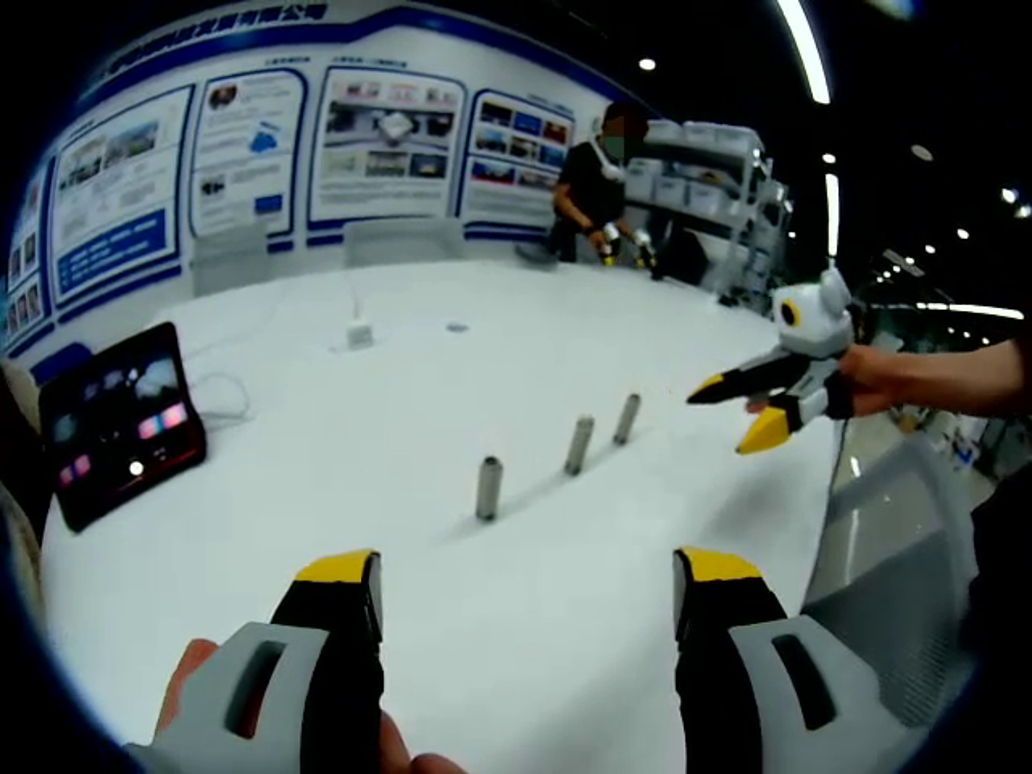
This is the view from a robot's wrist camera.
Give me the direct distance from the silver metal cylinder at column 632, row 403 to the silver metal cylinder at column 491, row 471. 17.3 centimeters.
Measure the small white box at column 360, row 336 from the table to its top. 4.0 centimeters.
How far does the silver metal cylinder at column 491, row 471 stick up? 5.7 centimeters.
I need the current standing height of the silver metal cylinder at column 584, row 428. 5.7 centimeters.
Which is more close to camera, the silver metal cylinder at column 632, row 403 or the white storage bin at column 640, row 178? The silver metal cylinder.
